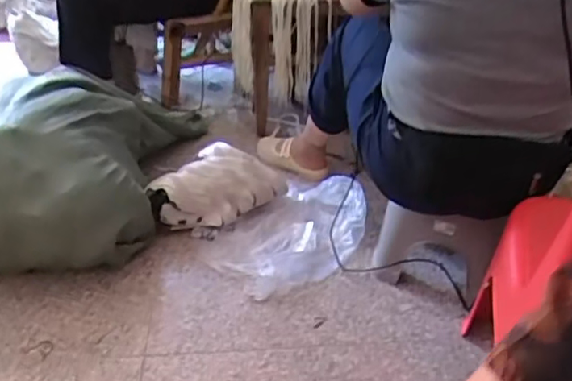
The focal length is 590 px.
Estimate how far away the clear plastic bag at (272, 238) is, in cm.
135.5
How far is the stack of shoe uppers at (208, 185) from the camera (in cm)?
142.2
